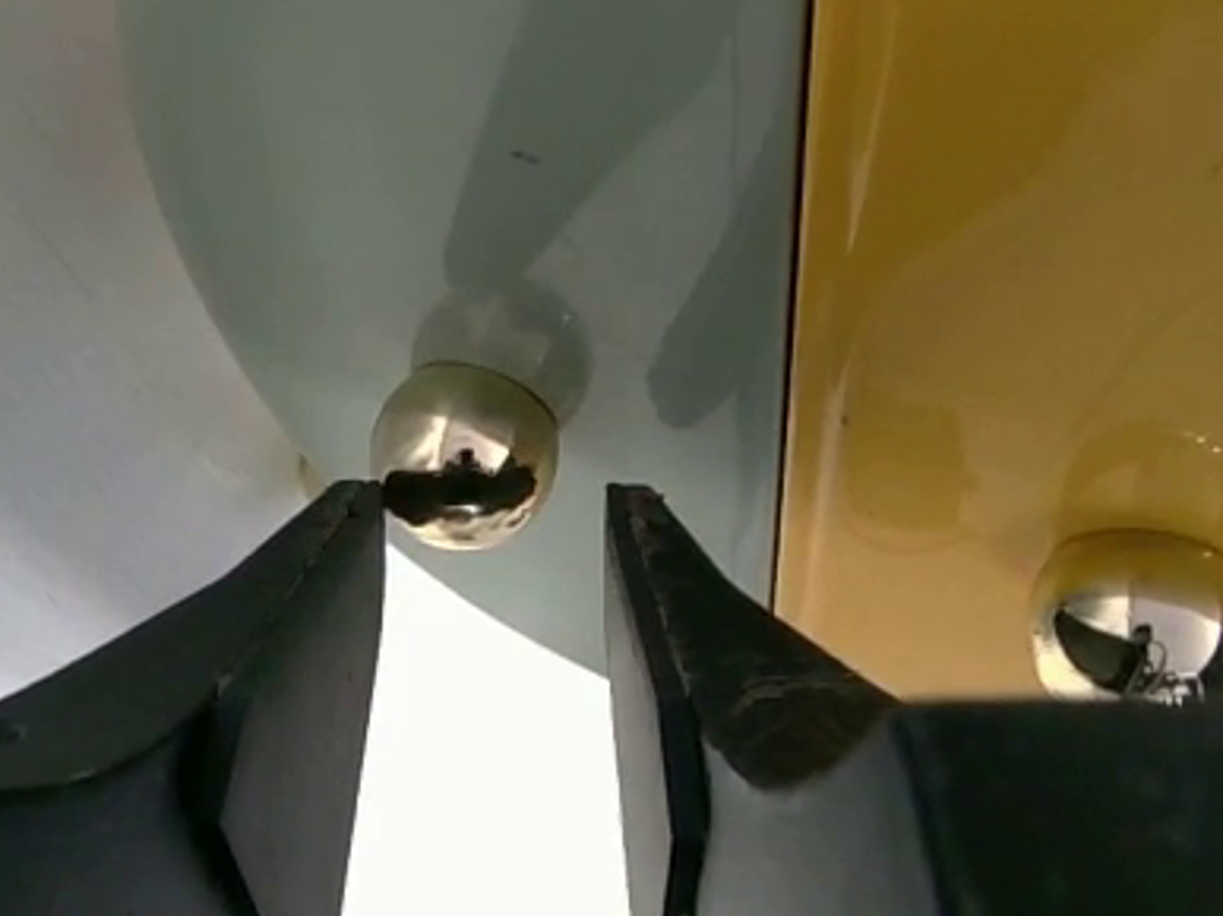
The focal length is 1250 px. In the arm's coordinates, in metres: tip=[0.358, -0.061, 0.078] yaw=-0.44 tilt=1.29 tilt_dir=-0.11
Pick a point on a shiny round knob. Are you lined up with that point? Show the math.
Shiny round knob: at (466, 453)
Where the gripper would land, going straight down: (491, 505)
Gap right in the picture ~ -0.004 m
Gap up in the picture ~ 0.010 m
Picture right, in the arm's axes = (cos(yaw), sin(yaw)) = (cos(-0.44), sin(-0.44)) = (0.905, -0.426)
Picture up, in the arm's axes = (-sin(yaw), cos(yaw)) = (0.426, 0.905)
Move = gap right * picture right + gap up * picture up = -0.004 * (0.905, -0.426) + 0.010 * (0.426, 0.905) = (0.001, 0.011) m
Goal = tip + move = (0.358, -0.061) + (0.001, 0.011) = (0.359, -0.050) m
Length of the move = sqrt(0.001**2 + 0.011**2) = 0.011 m
Lined up (within 0.02 m)? 0.011 < 0.02, so yes
